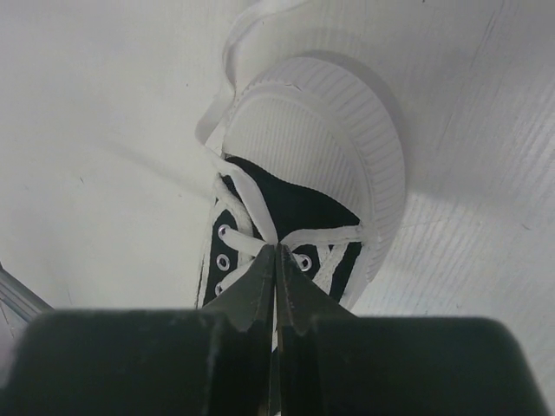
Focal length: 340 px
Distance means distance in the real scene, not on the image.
Question: How far are the spot at pixel (x=245, y=134) and the spot at pixel (x=474, y=337) from each other? A rough figure will do.
Answer: Looks like 14 centimeters.

Question: the spot at pixel (x=332, y=122) further from lens than the spot at pixel (x=301, y=213)
Answer: nope

Question: Checking: how far is the spot at pixel (x=245, y=134) from my camera right now? A rough figure will do.
Answer: Around 16 centimeters.

